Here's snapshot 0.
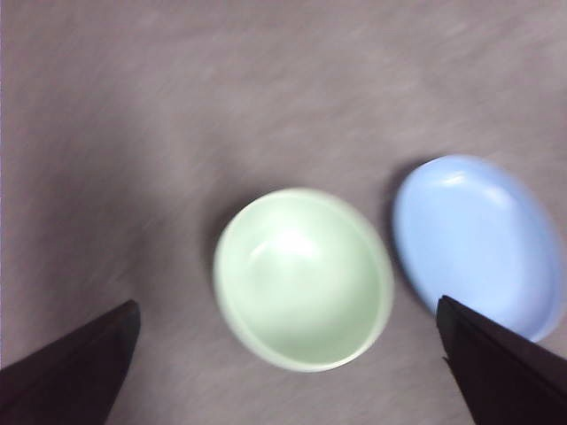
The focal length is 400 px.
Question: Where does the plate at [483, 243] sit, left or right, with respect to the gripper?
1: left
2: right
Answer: 2

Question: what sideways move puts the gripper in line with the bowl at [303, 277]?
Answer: Right by 1.1 cm.

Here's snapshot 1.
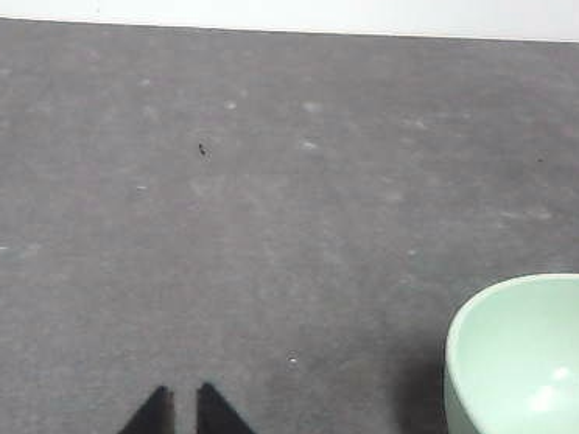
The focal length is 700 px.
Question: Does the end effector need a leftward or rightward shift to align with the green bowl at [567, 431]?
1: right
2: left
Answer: 1

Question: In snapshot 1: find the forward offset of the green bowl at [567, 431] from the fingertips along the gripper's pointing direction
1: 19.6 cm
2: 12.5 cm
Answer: 2

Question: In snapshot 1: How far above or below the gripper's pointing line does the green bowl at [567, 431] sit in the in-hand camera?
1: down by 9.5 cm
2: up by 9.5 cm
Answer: 1

